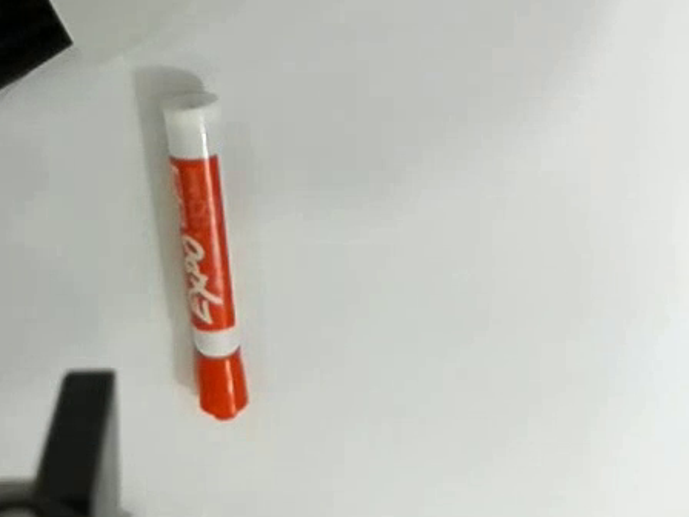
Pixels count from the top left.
Using depth, how far is the red Expo marker seen at [205, 253] from the desk seen at [520, 268]?
A. 6.8 inches
B. 10.0 inches
C. 4.6 inches
Answer: C
Please verify whether the lens is less than 7.2 inches from the spot at [226, 391].
A. No
B. Yes
Answer: A
Estimate the distance between the camera and the spot at [488, 283].
A. 23.6 inches
B. 16.5 inches
Answer: B
Please give distance of the spot at [440, 350] from the spot at [345, 280].
A. 1.3 inches
B. 1.9 inches
Answer: B
Depth of the desk seen at [520, 268] from the viewer?
A. 109.4 inches
B. 16.5 inches
C. 58.2 inches
D. 31.0 inches
Answer: B
